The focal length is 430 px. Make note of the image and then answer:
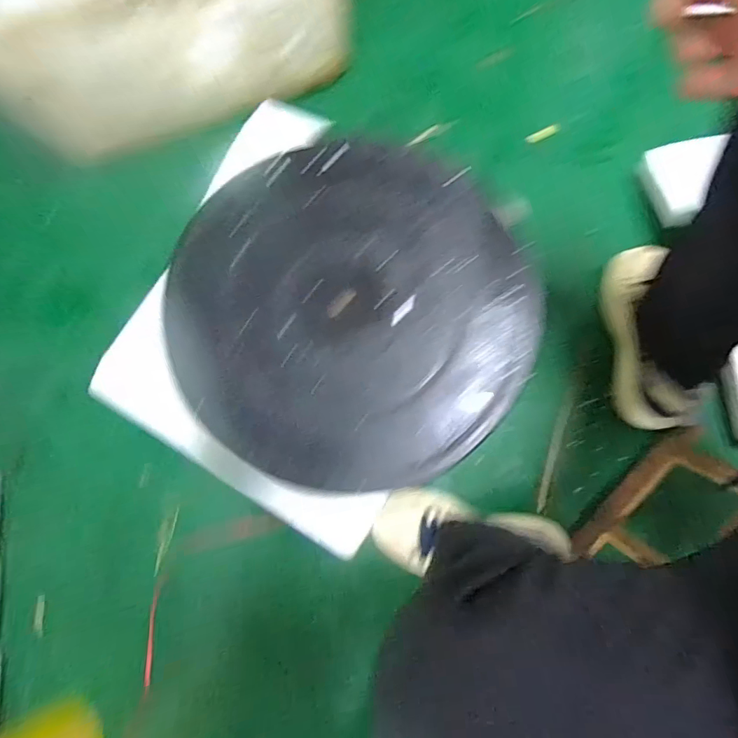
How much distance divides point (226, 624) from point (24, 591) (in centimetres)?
30.7

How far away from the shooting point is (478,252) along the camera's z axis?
17.71 inches

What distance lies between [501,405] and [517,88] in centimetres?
67.1

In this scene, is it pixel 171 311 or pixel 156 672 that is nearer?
pixel 171 311

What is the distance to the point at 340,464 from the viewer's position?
418 millimetres

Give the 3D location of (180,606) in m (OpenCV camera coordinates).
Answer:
(-0.289, 0.363, 0.658)

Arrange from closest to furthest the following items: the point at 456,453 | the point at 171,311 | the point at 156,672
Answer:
the point at 456,453
the point at 171,311
the point at 156,672

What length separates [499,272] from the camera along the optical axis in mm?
444

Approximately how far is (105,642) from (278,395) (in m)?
0.655

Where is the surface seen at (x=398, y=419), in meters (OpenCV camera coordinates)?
(0.029, 0.050, 0.426)

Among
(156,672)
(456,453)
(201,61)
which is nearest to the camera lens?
(456,453)

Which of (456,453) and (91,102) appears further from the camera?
(91,102)

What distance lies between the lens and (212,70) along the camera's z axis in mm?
724

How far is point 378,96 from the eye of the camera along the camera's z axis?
0.859m

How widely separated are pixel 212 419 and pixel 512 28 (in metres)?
0.890

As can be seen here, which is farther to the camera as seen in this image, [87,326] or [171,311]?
[87,326]

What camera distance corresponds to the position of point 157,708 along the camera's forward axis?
0.624 metres

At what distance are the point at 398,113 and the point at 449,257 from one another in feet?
1.780

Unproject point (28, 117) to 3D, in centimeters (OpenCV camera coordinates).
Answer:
(-56.0, -41.4, 70.7)

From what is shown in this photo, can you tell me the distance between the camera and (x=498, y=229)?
44.8cm

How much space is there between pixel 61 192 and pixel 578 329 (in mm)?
954

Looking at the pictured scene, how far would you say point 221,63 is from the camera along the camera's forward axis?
28.09 inches

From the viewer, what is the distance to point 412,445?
41.9 cm
